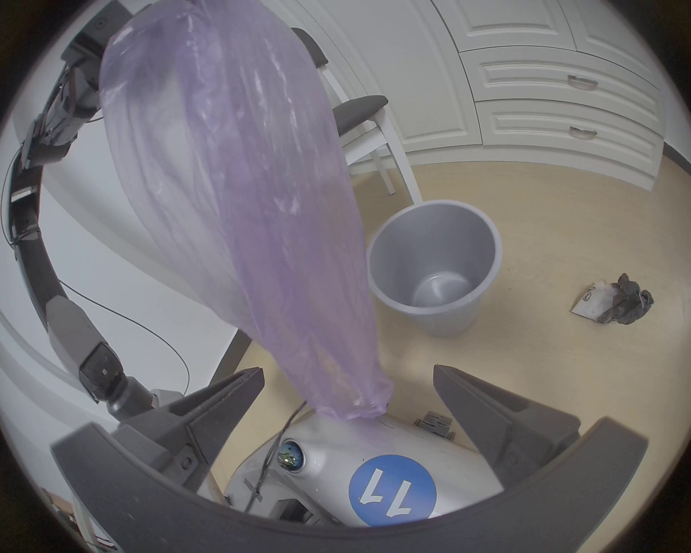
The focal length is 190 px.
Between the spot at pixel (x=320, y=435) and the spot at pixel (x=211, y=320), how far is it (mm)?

Estimated: 750 mm.

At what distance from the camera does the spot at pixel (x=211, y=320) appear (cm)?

It's 70.2 cm away.

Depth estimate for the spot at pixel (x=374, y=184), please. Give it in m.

Somewhere near 0.928 m.

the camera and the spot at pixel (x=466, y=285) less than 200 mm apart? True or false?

False

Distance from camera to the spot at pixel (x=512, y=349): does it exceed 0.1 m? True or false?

True

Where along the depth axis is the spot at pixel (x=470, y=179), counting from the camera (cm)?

Its depth is about 59.9 cm.

